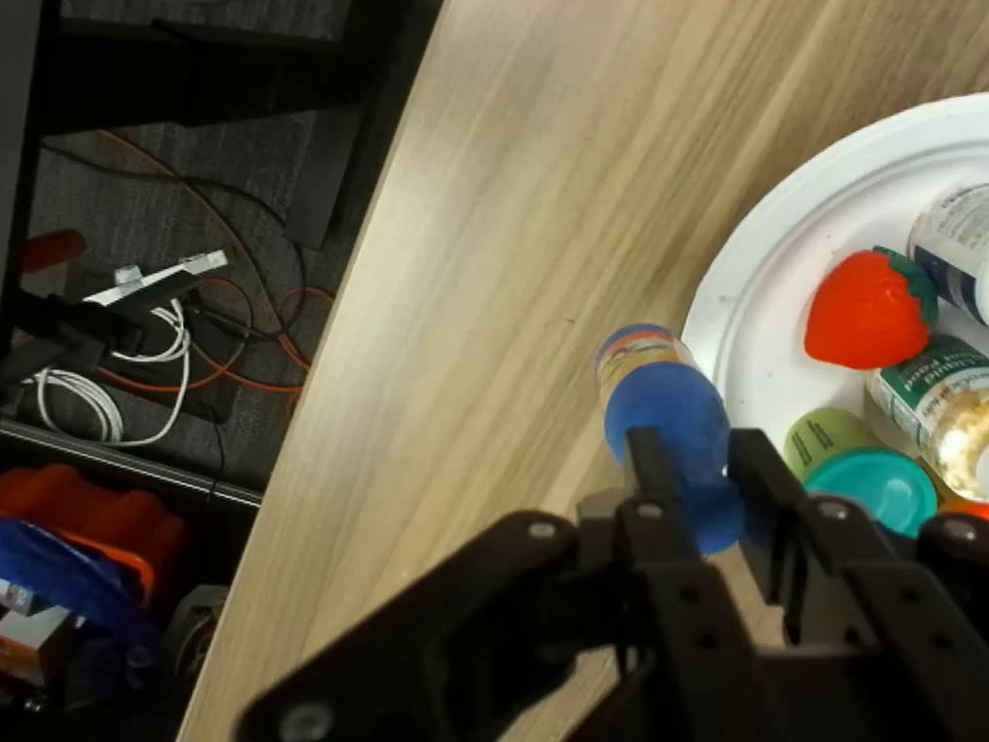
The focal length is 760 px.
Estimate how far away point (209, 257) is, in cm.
138.8
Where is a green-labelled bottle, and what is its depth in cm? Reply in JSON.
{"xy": [965, 411], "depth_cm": 24.9}
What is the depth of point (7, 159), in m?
0.376
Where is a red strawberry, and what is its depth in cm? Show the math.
Pixel: (867, 311)
Edge pixels: (859, 369), (888, 249)
Span in pixels = sqrt((888 - 859)^2 + (369 - 249)^2) = 123 px
True span: about 4.5 cm
Distance = focal length * true span / span in pixels = 760 * 4.5 / 123 = 27.8 cm
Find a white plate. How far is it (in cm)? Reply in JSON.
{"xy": [776, 242], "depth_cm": 28.3}
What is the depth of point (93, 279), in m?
1.436
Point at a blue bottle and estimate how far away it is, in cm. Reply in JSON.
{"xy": [667, 407], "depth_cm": 18.4}
